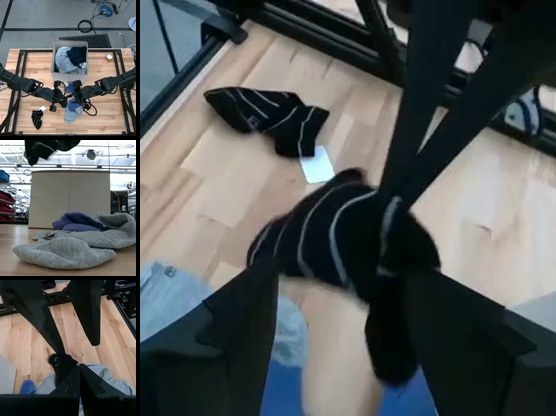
**Determine how far the end effector tips are from the black striped sock @ <333, 236>. No need to be exact. Spell it out.**
Twelve millimetres.

